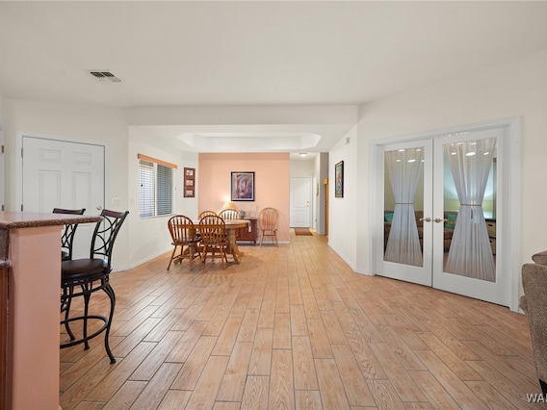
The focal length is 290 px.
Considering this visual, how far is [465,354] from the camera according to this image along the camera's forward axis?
2087 millimetres

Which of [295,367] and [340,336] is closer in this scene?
[295,367]

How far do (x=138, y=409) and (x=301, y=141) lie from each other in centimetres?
564

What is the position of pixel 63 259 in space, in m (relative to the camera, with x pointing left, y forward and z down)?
(1.77, 2.43, 0.46)

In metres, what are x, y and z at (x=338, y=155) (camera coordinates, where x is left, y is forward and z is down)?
(-1.34, 5.96, -1.02)

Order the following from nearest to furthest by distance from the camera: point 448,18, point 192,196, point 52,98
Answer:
point 448,18, point 52,98, point 192,196

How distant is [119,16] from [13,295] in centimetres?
212

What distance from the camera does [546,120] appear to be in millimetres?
2749

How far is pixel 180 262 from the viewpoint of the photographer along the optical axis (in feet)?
16.4

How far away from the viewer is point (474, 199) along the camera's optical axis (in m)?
3.35

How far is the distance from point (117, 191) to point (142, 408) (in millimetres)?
3642

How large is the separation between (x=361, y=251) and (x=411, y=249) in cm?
71

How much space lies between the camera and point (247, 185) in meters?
7.40

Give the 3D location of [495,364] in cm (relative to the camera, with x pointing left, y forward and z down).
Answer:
(-150, 196, 108)

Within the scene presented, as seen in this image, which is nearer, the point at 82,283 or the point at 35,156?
the point at 82,283

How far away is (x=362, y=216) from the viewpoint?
434 centimetres

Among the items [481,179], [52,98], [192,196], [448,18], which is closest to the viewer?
[448,18]

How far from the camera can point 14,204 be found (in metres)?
3.72

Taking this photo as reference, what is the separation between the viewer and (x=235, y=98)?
4.07 m

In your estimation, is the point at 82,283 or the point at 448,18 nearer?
the point at 82,283

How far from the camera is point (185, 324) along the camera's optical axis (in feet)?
8.44

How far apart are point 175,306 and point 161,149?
12.3 feet

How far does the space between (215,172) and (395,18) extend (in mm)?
5775
